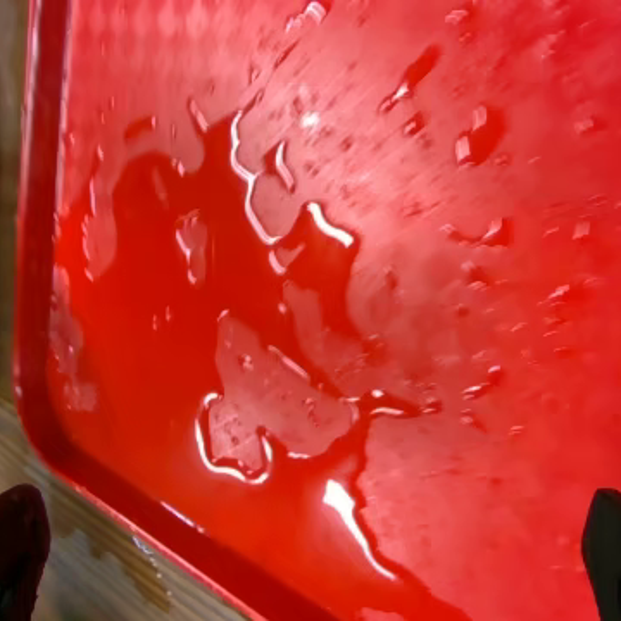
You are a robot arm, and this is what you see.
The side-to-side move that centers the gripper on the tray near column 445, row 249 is 44 mm right.
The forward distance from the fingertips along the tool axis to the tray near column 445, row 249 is 112 mm.
